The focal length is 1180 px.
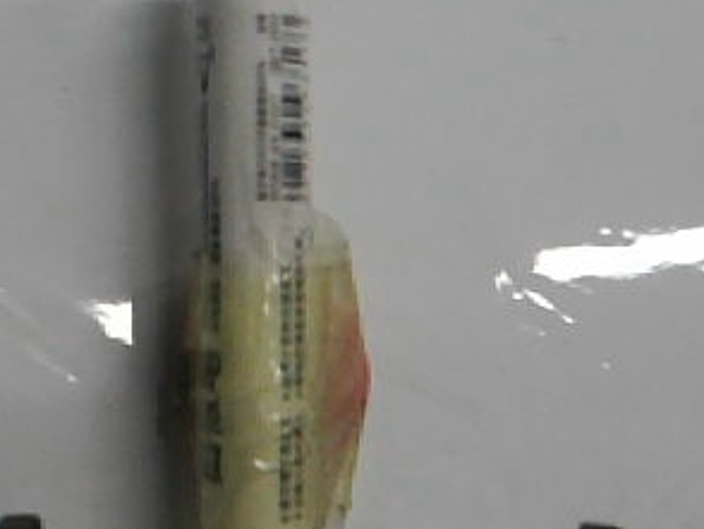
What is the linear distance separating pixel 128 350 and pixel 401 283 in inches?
1.79

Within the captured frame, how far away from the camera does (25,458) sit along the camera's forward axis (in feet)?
0.56

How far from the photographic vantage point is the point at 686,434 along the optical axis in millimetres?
211

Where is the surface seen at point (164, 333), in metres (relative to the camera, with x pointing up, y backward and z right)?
(-0.011, -0.178, -0.028)

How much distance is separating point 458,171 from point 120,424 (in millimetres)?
68

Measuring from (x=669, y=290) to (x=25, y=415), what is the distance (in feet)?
0.36

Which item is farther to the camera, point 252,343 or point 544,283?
point 544,283

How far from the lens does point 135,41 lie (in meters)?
0.17

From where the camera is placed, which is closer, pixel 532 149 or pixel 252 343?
pixel 252 343

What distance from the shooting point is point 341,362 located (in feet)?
0.56

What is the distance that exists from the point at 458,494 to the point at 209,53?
0.09 m

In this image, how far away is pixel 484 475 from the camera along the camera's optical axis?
0.20m

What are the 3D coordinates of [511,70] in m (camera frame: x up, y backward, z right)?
(0.032, -0.198, 0.027)

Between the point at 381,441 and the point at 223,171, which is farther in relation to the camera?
the point at 381,441

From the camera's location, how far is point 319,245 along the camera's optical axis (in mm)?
162

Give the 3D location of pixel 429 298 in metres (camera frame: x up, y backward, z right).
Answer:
(-0.006, -0.194, 0.013)

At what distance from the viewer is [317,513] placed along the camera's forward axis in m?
0.17

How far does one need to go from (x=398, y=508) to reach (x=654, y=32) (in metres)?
0.09

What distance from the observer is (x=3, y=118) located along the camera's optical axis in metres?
0.17

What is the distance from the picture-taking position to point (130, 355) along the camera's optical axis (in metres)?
0.18

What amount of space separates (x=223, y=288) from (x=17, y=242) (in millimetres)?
34
